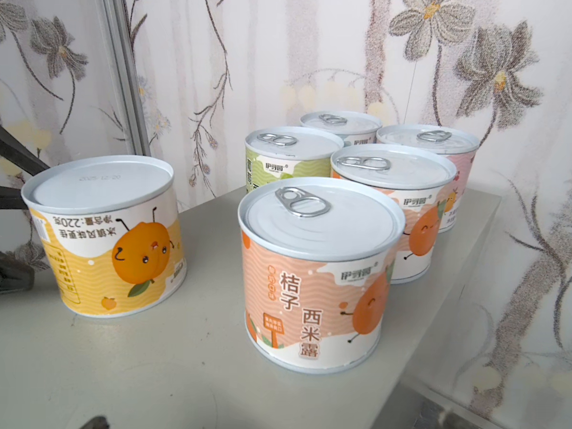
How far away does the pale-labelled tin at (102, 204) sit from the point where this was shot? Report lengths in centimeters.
Looks like 15.4cm.

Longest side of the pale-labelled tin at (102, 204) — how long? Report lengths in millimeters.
around 95mm

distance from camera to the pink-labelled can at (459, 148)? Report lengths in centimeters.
It's 22.9cm away.

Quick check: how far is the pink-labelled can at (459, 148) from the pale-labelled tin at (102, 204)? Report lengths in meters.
It comes to 0.230m.

